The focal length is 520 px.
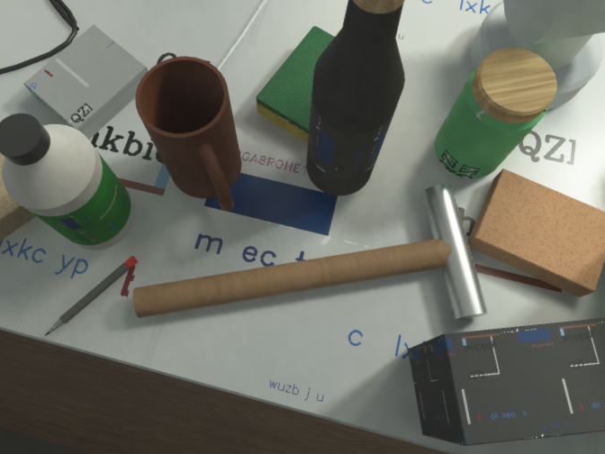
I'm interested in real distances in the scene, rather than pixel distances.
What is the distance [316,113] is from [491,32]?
223 mm

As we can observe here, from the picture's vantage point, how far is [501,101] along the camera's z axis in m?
0.373

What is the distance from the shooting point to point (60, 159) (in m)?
0.337

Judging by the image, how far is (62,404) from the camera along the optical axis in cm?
128.9

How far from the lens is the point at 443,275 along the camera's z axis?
0.434 m

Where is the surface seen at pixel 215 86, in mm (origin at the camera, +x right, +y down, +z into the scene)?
(-66, -107, 393)

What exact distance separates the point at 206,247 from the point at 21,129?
7.05 inches

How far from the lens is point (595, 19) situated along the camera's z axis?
15.69 inches

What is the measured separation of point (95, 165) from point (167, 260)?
114mm

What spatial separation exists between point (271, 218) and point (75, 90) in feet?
0.698

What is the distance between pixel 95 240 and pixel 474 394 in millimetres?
304

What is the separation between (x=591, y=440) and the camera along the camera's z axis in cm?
41.1

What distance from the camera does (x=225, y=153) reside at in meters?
0.408

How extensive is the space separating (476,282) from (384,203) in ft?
0.337

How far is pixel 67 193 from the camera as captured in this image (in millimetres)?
347

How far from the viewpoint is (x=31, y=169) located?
32.9cm

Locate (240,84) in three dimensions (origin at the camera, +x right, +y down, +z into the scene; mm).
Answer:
(-60, -137, 501)

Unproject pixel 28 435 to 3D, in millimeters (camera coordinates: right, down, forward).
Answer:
(-676, 514, 1261)
